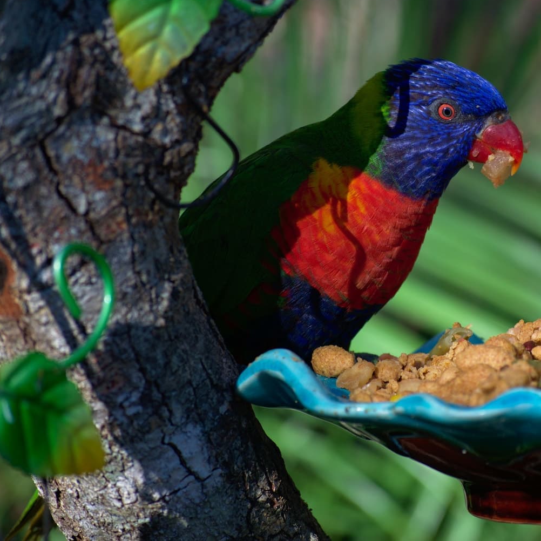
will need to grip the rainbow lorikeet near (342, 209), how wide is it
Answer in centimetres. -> 7.0 cm
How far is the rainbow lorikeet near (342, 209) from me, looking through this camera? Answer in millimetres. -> 426 mm
